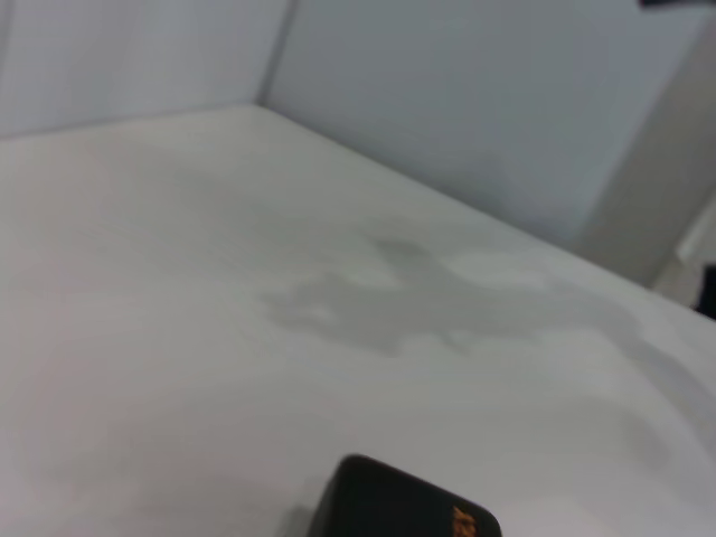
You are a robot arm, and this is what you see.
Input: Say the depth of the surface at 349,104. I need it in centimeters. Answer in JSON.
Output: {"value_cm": 76.4}
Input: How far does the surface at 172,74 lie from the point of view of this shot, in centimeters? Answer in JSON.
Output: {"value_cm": 60.6}
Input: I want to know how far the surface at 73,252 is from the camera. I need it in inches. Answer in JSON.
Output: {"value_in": 14.3}
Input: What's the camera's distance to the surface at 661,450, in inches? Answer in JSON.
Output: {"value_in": 16.3}
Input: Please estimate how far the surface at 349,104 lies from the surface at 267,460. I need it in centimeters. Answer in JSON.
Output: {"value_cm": 55.1}
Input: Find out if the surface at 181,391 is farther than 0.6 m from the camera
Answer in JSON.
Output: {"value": false}
